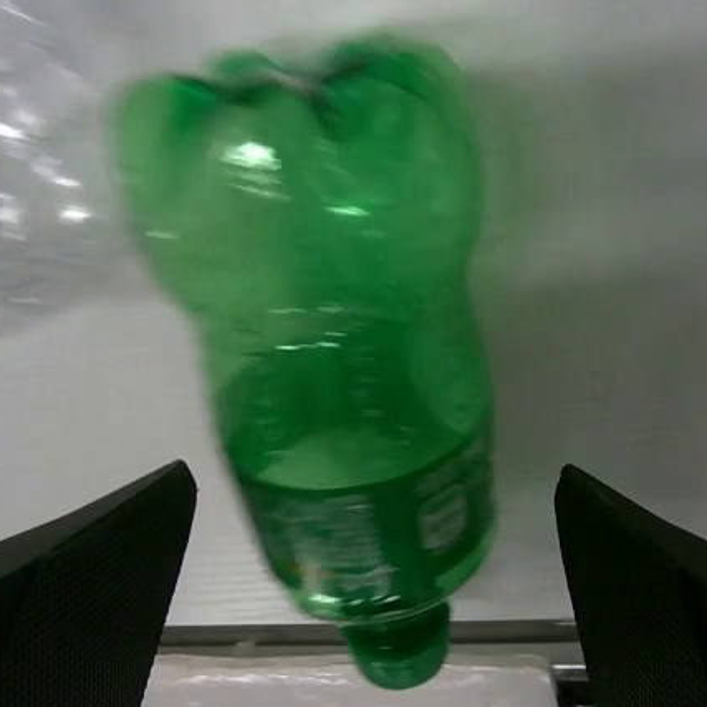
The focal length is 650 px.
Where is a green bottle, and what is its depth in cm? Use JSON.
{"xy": [303, 202], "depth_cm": 10.7}
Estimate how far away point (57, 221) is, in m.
0.17
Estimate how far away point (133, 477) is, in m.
0.22
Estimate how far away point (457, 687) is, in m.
0.25
